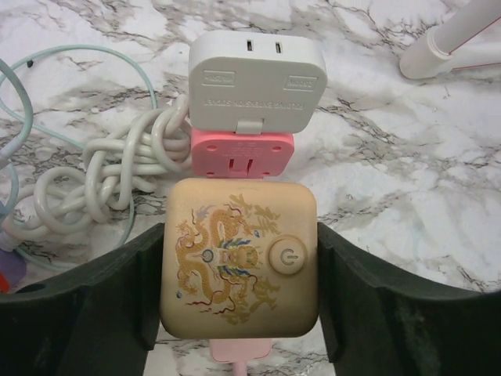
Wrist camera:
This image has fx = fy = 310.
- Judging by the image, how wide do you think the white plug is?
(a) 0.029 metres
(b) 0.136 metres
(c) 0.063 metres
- (c) 0.063 metres
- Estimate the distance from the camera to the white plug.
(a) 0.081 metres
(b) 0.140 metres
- (b) 0.140 metres
